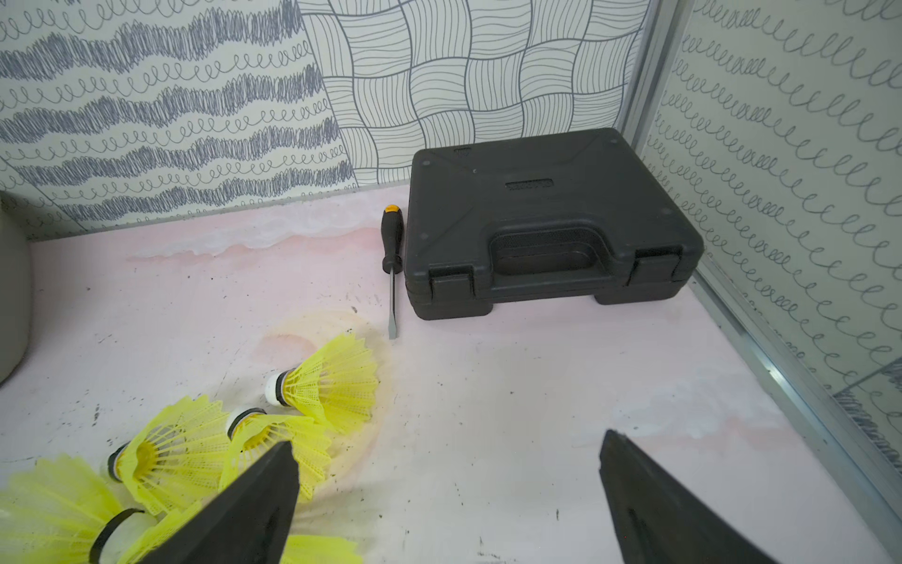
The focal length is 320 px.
<question>Which 3D move takes the storage box at pixel (x=546, y=216) to the yellow-green shuttlecock at pixel (x=327, y=388), stated as camera left/right, up/down and forward/back distances?</question>
<answer>Left by 161 millimeters, down by 114 millimeters, back by 61 millimeters.</answer>
<question>To drag the yellow-green shuttlecock at pixel (x=327, y=388) across to the screwdriver at pixel (x=392, y=224), does it go up or down in the image?</question>
<answer>Up.</answer>
<question>Which side of the image would the screwdriver at pixel (x=392, y=224) move toward on its way to the storage box at pixel (x=546, y=216), the left or the right?</question>
<answer>Right.</answer>
<question>Given a maximum jaw aperture of 370 millimeters, is the storage box at pixel (x=546, y=216) narrow enough to be grasped between the jaws? Reply YES or NO.</question>
<answer>YES.</answer>
<question>Against the yellow-green shuttlecock at pixel (x=327, y=388) as a reference, what is the depth of the screwdriver at pixel (x=392, y=224) relative to the camera? Answer farther or closer.</question>
<answer>Farther.</answer>
